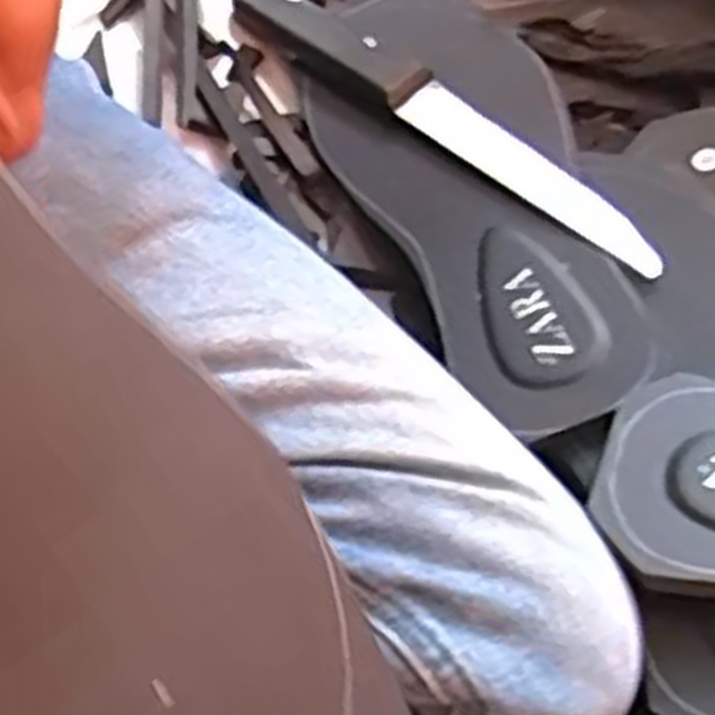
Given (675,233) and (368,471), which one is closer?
(368,471)

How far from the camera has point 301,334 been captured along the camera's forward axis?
368 mm

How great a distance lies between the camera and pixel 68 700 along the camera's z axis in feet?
0.79

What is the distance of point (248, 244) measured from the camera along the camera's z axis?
38.9 centimetres

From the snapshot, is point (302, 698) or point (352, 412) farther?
point (352, 412)

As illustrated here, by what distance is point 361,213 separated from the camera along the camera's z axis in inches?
19.77

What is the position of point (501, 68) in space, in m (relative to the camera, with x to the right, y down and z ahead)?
(0.062, -0.130, 0.514)

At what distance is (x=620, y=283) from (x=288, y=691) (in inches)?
9.47

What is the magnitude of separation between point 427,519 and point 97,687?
0.12m

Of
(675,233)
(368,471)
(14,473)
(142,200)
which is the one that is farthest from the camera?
(675,233)

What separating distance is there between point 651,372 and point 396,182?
0.478 ft

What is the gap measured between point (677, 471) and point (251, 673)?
0.18 m

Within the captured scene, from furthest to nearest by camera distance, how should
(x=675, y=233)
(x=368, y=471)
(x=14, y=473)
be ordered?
1. (x=675, y=233)
2. (x=368, y=471)
3. (x=14, y=473)

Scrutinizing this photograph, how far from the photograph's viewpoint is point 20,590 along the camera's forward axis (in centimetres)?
24.5

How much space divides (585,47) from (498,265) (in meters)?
0.16

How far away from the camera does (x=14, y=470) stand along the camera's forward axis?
0.827 ft

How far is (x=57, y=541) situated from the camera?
253mm

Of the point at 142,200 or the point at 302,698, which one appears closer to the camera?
the point at 302,698

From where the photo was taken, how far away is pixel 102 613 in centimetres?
25.3

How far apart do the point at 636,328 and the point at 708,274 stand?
0.117ft

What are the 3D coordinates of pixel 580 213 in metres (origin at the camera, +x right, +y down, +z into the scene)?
(0.087, -0.058, 0.465)

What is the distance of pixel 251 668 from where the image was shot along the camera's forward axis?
0.862 ft

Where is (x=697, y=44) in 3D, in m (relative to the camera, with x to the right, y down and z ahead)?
(0.157, -0.148, 0.557)
